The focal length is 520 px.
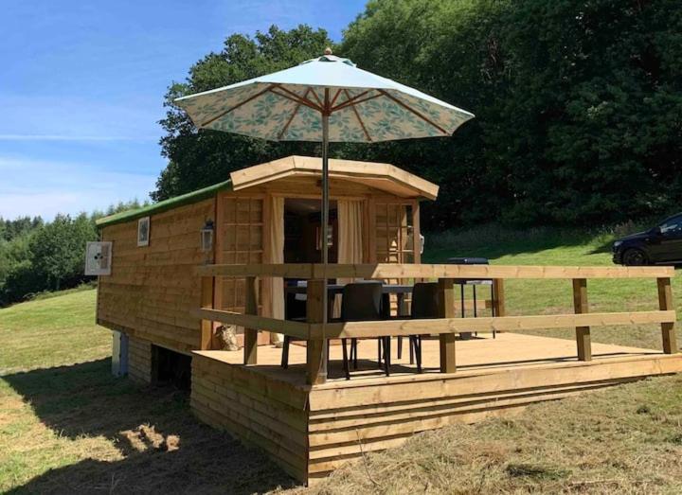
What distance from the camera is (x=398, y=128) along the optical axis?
466cm

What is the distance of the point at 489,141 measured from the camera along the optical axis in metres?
24.9

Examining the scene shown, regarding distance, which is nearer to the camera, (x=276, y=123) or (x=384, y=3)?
(x=276, y=123)

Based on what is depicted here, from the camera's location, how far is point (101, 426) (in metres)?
6.46

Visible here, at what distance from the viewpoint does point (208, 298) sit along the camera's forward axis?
19.5ft

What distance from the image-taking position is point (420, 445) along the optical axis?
13.1ft

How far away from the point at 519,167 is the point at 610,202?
17.6ft

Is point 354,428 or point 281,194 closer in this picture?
point 354,428

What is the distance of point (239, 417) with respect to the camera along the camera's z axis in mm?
4836

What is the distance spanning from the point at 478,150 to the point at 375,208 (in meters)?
21.2

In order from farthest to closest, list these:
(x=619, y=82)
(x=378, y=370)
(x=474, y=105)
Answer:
(x=474, y=105), (x=619, y=82), (x=378, y=370)

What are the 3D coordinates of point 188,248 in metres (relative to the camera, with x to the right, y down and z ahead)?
(-2.10, 0.01, 7.14)

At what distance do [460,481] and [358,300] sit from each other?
61.4 inches

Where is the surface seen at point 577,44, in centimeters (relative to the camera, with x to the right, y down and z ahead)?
(998, -860, 2194)

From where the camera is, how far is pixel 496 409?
4.47 m

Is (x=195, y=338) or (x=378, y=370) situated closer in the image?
(x=378, y=370)

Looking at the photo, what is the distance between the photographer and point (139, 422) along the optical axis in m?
6.45

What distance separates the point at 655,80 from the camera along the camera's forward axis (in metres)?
20.1

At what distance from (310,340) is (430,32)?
92.8ft

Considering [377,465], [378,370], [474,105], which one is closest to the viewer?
[377,465]

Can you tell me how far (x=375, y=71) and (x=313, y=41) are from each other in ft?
28.9

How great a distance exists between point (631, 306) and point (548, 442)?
20.5 ft

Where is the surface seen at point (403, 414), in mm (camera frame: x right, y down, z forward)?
(491, 1301, 4055)
